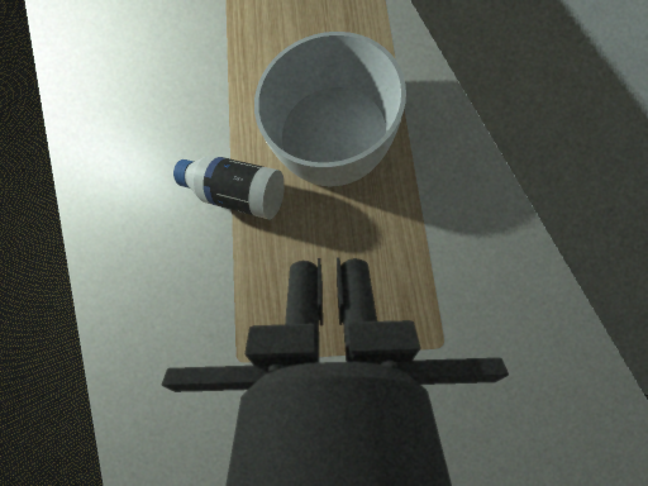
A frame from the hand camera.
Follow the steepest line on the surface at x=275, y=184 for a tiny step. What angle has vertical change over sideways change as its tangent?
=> 90°
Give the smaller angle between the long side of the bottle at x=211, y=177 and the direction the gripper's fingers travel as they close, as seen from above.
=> 18°
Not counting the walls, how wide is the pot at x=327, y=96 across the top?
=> 5.3 inches
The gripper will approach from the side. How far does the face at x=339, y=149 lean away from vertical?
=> 90°
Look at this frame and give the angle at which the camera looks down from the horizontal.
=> 78°
